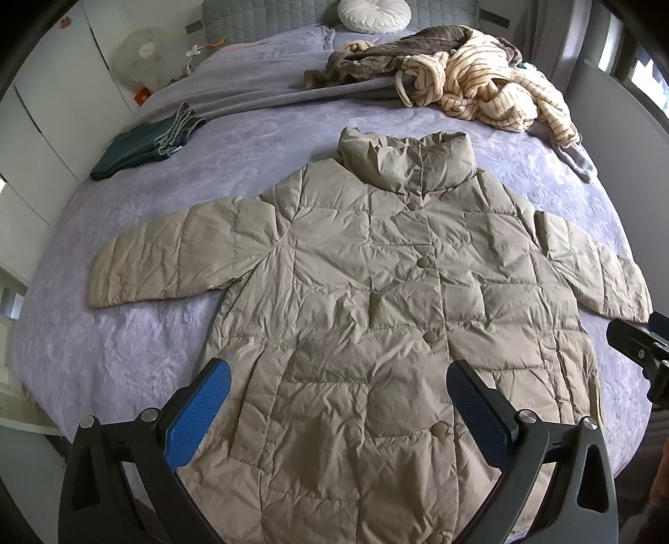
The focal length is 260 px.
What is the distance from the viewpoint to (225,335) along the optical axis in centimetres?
31.7

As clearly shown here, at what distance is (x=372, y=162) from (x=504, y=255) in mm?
249

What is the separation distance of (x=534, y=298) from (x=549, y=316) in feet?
0.12

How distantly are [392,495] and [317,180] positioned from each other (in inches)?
17.47

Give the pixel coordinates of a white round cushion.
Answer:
(371, 15)

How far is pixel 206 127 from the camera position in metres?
0.55

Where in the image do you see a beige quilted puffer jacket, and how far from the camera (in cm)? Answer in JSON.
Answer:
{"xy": [368, 301], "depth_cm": 31.9}

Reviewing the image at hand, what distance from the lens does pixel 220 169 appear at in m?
0.45

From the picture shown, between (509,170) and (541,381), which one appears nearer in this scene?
(541,381)

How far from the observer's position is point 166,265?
363mm

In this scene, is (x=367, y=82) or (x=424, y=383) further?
(x=367, y=82)

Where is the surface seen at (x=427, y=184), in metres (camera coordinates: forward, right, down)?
(0.375, 0.151, -0.167)

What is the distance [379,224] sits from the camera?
1.210ft

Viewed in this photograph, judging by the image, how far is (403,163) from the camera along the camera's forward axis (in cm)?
37.4

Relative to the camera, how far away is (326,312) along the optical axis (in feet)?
1.04

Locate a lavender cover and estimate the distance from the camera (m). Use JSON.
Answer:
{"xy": [125, 342], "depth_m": 0.312}

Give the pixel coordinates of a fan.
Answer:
(141, 55)

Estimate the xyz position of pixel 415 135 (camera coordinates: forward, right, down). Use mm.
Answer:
(457, 172, -323)

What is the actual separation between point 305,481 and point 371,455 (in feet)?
0.26

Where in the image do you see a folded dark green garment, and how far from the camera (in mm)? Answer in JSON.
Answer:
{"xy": [138, 146], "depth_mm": 493}

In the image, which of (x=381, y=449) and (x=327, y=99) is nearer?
(x=381, y=449)

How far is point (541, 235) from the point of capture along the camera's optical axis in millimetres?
324
